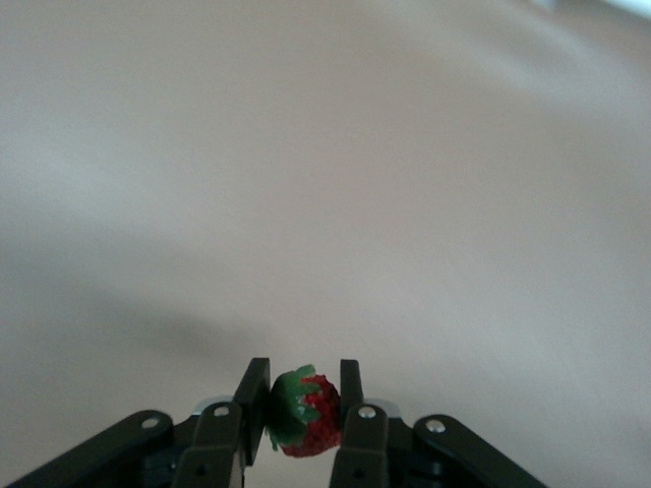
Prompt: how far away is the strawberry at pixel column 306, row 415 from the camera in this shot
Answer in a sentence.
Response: In this image, the depth of the strawberry at pixel column 306, row 415 is roughly 5.2 in.

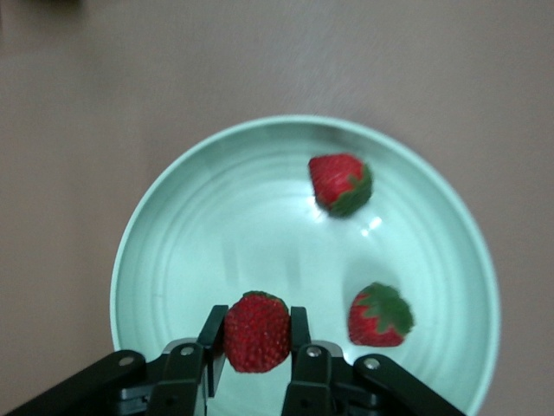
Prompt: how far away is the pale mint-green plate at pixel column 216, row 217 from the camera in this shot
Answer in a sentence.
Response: In this image, the depth of the pale mint-green plate at pixel column 216, row 217 is roughly 7.8 in.

